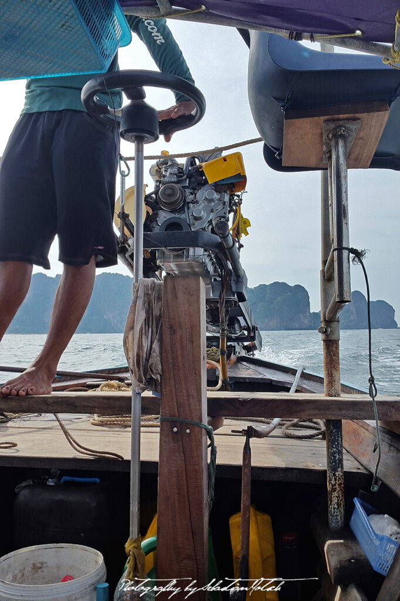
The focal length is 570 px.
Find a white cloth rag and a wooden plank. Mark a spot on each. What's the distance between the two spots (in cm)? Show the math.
White cloth rag: at (144, 335), depth ≈ 169.1 cm
Wooden plank: at (183, 437), depth ≈ 167.8 cm
Offset in the image plane ≈ 32.2 cm
Depth offset = 169.1 − 167.8 = 1.3 cm
Straight-line distance = √(offset in the image plane² + depth offset²) = √(32.2² + 1.3²) = 32.2 cm
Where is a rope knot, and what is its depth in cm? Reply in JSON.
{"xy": [134, 559], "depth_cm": 164.2}
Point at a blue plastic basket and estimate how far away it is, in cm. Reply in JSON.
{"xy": [371, 540], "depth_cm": 175.6}
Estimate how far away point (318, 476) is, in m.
2.14
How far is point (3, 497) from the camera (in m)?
2.59
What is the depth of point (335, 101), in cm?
204.8
